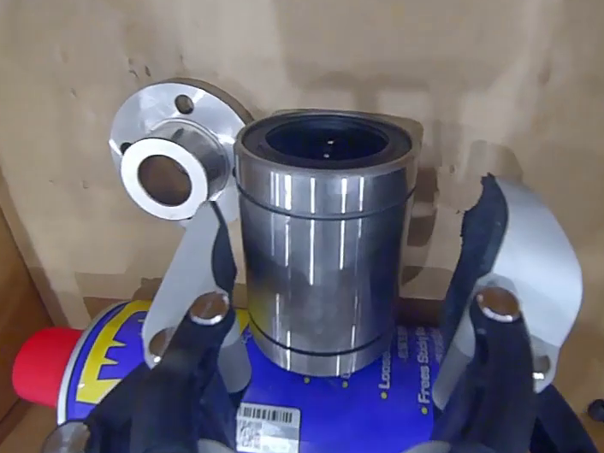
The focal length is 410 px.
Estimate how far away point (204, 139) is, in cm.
13.6
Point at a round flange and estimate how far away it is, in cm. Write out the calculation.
Pixel: (173, 135)
Opposite edges: (167, 219), (186, 79)
Size in the image = √((186 − 167)² + (219 − 79)²) = 141 px
Physical size ≈ 4.7 cm
Depth = focal length × physical size ÷ size in the image = 410 × 4.7 ÷ 141 = 13.7 cm
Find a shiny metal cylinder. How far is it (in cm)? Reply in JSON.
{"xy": [325, 185], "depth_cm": 9.3}
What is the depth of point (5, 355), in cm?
18.6
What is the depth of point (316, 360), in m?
0.121
